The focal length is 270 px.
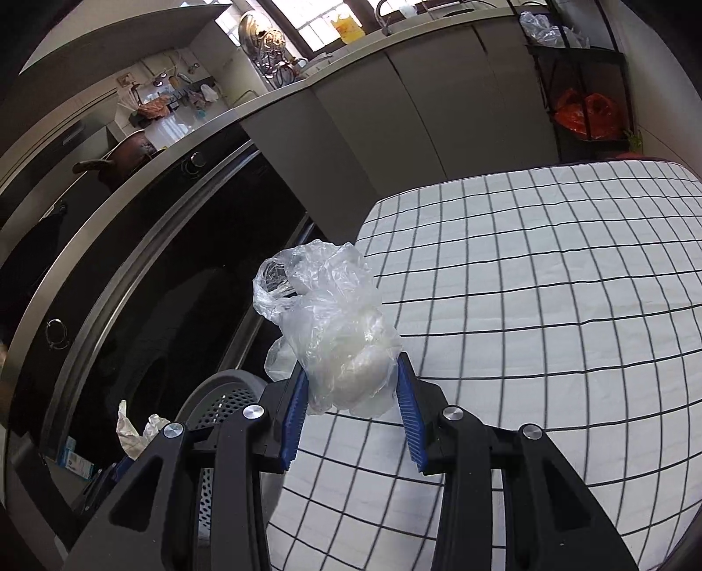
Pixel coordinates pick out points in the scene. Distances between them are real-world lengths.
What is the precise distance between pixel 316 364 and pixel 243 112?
0.782 metres

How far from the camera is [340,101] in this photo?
894 mm

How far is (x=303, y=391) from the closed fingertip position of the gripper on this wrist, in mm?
36

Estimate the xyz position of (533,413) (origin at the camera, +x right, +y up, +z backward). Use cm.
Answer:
(14.1, -8.9, -16.2)

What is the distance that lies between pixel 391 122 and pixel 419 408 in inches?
45.00

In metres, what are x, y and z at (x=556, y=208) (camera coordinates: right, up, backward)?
(0.268, 0.119, -0.263)

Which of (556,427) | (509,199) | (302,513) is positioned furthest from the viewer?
(509,199)

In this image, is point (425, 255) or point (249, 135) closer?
point (425, 255)

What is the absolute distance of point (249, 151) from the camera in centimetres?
62.2

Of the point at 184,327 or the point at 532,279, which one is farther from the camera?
the point at 184,327

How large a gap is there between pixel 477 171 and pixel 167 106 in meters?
1.473

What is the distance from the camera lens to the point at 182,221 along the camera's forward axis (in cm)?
46.8

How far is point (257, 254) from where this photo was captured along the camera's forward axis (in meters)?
0.639

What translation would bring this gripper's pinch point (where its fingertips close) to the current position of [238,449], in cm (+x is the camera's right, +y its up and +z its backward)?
(-3.1, -0.3, 7.1)

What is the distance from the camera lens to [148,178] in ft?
1.243

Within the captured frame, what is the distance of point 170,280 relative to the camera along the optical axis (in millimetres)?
443

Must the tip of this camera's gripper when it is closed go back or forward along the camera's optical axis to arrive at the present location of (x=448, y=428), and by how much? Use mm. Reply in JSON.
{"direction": "back", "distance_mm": 59}

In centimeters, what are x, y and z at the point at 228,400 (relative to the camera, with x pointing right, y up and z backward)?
(-20.9, -17.0, -40.0)

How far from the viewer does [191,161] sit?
449 millimetres

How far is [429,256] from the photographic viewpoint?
0.335m

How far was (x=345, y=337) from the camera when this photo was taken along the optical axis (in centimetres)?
10.9

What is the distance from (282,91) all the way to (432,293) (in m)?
0.891

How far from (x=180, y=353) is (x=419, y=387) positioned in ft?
1.696

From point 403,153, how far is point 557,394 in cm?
111.9

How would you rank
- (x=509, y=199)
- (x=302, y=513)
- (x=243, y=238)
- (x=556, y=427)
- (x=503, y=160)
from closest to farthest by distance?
1. (x=556, y=427)
2. (x=302, y=513)
3. (x=509, y=199)
4. (x=243, y=238)
5. (x=503, y=160)

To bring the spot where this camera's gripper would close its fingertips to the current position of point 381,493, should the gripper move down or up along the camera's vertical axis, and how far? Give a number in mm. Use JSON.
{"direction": "down", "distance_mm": 126}
